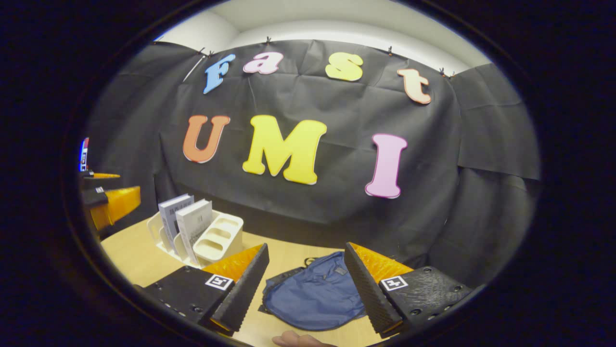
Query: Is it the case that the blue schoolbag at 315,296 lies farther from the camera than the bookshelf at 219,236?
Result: No.
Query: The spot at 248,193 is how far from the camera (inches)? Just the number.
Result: 28.3
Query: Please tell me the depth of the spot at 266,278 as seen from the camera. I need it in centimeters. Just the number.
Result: 48.7
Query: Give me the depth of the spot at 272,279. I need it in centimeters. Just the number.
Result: 47.8
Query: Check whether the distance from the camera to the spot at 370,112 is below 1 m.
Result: Yes.
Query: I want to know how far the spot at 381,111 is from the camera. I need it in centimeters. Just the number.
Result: 58.8
